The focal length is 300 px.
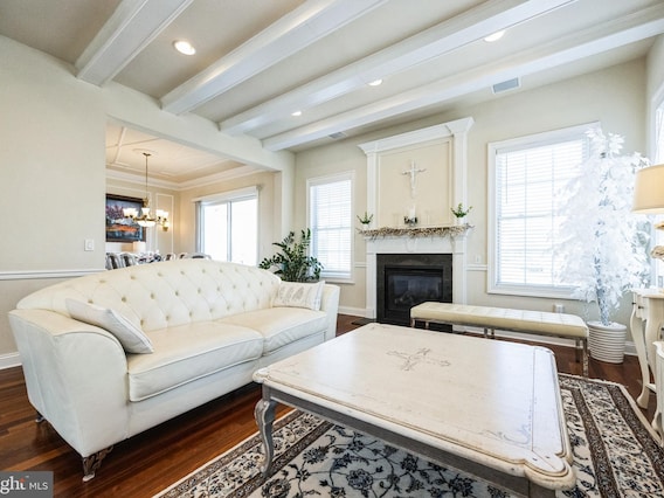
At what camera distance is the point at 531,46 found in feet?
8.85

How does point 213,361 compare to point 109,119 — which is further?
point 109,119

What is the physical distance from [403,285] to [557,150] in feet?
8.41

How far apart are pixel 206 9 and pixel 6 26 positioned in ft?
5.93

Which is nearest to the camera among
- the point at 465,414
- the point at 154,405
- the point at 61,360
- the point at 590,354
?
the point at 465,414

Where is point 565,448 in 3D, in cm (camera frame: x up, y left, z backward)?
(-60, -70, -87)

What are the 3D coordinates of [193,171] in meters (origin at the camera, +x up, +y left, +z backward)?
(1.76, 3.10, -6.94)

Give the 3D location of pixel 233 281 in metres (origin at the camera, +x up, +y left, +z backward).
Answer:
(-0.31, 0.95, -2.98)

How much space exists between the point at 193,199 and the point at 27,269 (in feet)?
16.2

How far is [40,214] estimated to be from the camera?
305cm

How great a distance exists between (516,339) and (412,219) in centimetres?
202

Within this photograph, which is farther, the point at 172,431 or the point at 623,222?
the point at 623,222

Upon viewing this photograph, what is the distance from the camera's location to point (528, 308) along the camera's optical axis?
137 inches

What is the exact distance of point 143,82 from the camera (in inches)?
138

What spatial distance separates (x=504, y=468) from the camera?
82 centimetres

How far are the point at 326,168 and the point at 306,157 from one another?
0.57 m

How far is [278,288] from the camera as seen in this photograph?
3255 mm

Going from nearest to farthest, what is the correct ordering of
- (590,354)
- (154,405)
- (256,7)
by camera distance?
1. (154,405)
2. (256,7)
3. (590,354)

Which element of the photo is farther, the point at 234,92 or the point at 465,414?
the point at 234,92

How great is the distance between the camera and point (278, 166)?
555cm

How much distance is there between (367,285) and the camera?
4.78 metres

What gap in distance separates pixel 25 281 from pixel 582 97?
603 cm

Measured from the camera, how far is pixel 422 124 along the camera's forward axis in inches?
173
